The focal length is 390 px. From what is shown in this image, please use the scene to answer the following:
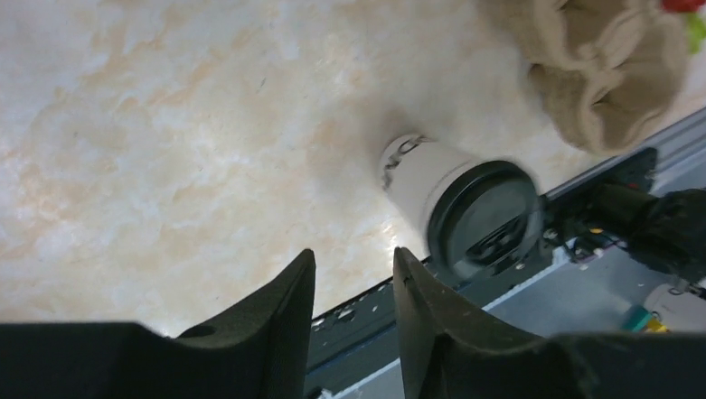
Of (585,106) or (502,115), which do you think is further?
(502,115)

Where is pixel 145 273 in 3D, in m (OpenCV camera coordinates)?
(-0.162, 0.057, 0.302)

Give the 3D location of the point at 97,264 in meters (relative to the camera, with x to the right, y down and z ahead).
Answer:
(-0.188, 0.048, 0.284)

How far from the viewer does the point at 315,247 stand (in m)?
0.357

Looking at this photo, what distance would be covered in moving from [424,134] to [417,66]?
0.197 feet

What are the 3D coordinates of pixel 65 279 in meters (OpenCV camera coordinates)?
(-0.208, 0.058, 0.279)

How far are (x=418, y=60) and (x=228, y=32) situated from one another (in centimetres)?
14.9

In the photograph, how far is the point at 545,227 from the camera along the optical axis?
1.540ft

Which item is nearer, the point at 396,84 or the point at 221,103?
the point at 221,103

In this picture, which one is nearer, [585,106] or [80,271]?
[80,271]

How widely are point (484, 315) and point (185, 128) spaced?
24.7 centimetres

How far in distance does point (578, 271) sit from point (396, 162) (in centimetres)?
39.4

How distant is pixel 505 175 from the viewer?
24.8 centimetres

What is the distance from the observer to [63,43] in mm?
224

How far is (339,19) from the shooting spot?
28.0cm

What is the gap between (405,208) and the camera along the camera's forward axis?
29.3 cm

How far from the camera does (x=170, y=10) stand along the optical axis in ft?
0.780

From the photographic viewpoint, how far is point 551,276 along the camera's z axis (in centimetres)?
53.1

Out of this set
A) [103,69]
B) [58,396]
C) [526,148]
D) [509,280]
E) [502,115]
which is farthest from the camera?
[509,280]

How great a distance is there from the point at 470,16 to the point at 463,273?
0.210 metres

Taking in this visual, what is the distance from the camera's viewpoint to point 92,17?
22.4cm

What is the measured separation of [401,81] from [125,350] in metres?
0.314

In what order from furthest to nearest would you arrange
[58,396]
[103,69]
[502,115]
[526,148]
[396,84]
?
1. [526,148]
2. [502,115]
3. [396,84]
4. [103,69]
5. [58,396]
